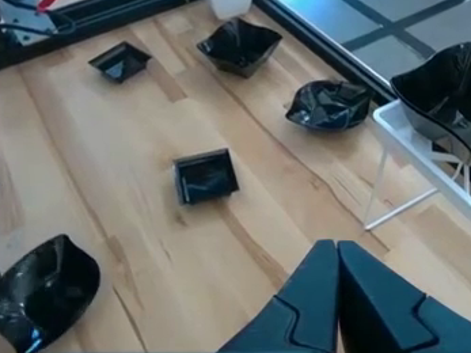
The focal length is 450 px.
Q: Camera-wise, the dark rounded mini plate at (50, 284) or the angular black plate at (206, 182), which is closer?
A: The dark rounded mini plate
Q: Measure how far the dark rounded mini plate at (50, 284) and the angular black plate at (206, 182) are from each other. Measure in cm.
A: 17 cm
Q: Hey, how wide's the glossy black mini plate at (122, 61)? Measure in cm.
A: 6 cm
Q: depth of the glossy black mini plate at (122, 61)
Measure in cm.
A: 59 cm
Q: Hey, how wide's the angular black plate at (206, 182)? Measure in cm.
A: 6 cm
